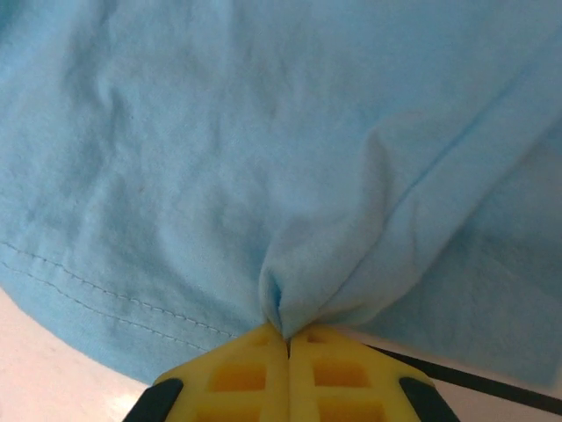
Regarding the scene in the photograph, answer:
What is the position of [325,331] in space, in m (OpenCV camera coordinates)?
(0.011, 0.028, 0.085)

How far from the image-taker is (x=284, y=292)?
9.3 centimetres

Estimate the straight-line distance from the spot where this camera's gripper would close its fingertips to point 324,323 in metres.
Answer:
0.01

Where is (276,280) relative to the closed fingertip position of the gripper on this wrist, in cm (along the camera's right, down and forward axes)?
(-0.3, -1.7, 0.2)

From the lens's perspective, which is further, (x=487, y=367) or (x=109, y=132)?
(x=109, y=132)

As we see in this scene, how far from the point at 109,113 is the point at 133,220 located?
0.04 metres

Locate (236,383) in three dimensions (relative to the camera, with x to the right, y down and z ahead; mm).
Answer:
(-9, 35, 72)

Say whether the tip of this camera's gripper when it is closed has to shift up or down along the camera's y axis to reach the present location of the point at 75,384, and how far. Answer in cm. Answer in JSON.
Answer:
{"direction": "down", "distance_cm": 2.1}

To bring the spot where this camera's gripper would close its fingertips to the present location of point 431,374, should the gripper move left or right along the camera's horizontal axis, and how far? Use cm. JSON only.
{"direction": "right", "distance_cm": 4.0}

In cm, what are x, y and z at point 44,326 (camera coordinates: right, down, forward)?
(-7.8, 3.7, 11.3)

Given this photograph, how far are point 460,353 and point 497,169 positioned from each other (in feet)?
0.17

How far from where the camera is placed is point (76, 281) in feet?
0.36

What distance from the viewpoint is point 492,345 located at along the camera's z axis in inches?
3.64

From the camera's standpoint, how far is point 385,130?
9.7cm

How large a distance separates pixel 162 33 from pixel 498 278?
0.415 feet

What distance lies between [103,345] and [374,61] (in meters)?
0.12

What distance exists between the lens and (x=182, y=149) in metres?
0.11

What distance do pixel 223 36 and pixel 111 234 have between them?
72 mm

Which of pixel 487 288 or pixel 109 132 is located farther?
pixel 109 132

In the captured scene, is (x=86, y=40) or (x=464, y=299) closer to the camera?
(x=464, y=299)

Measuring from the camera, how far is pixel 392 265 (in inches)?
3.64

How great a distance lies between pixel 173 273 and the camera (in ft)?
0.35

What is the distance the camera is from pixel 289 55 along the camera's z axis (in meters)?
0.11

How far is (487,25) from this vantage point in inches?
3.73
